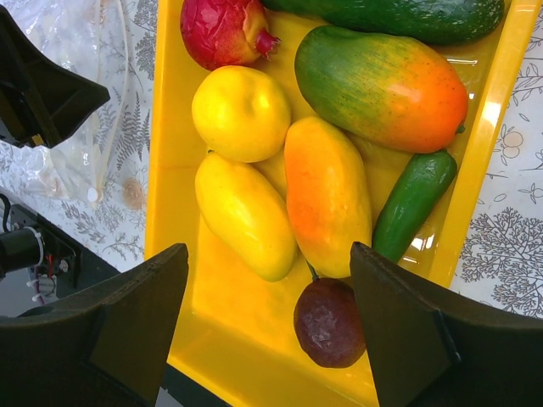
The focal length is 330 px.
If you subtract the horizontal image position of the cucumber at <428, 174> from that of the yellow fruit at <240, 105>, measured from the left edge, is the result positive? No
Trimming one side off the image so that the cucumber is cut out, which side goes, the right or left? Right
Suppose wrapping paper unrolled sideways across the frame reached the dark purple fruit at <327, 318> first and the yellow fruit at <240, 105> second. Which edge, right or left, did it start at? Right
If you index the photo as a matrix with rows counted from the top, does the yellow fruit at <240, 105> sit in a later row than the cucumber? No
